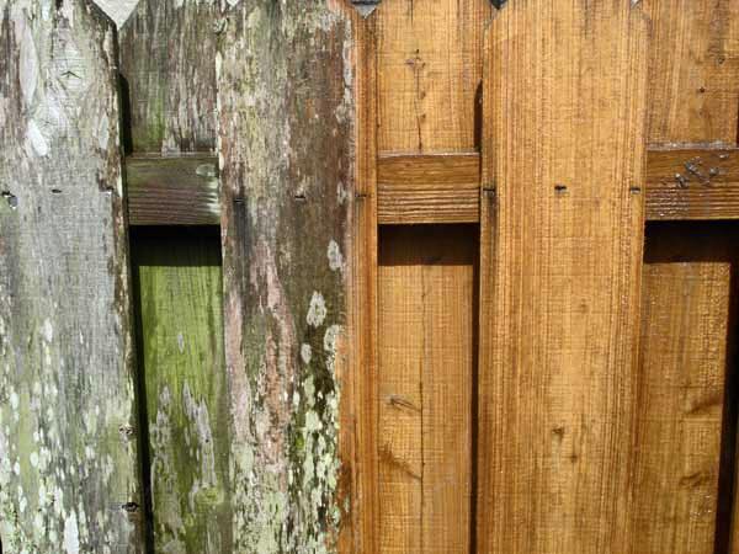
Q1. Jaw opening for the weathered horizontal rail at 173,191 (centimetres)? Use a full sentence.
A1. The real width of the weathered horizontal rail at 173,191 is roughly 6.0 cm.

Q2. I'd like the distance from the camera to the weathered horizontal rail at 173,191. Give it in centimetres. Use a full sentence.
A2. Along the camera's viewing axis, the weathered horizontal rail at 173,191 is 88.8 cm out.

